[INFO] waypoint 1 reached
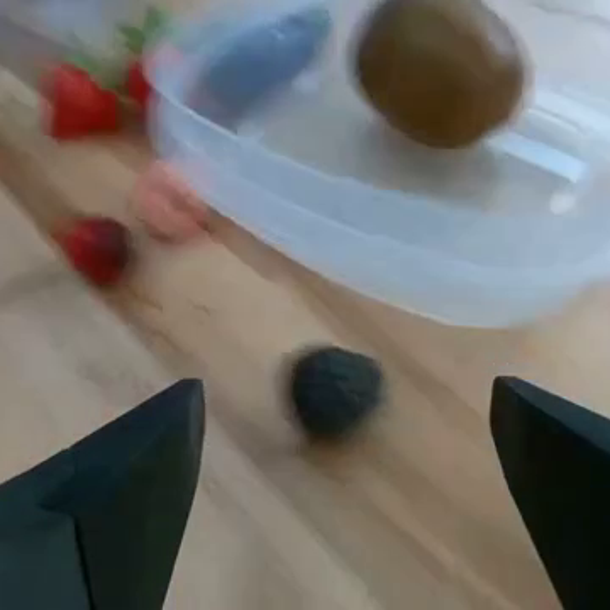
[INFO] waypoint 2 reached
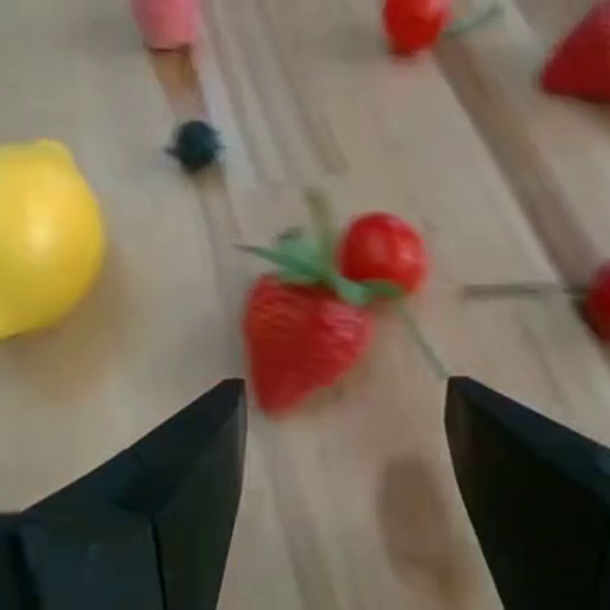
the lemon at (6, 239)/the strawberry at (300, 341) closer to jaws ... the strawberry
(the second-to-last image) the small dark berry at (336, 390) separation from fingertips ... 2.9 cm
